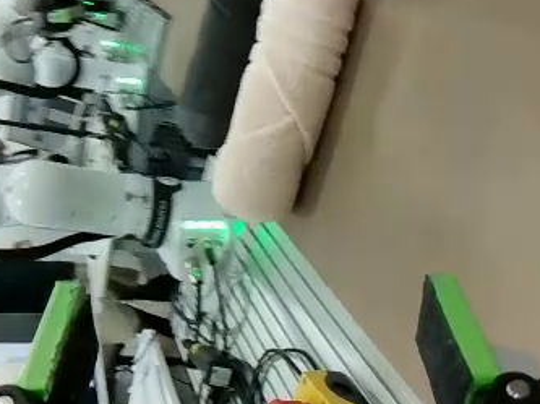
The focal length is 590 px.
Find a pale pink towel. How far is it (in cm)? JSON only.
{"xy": [307, 17], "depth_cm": 45.9}
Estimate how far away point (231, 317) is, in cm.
98.4
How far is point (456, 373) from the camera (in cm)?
10.8
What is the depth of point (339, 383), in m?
0.65
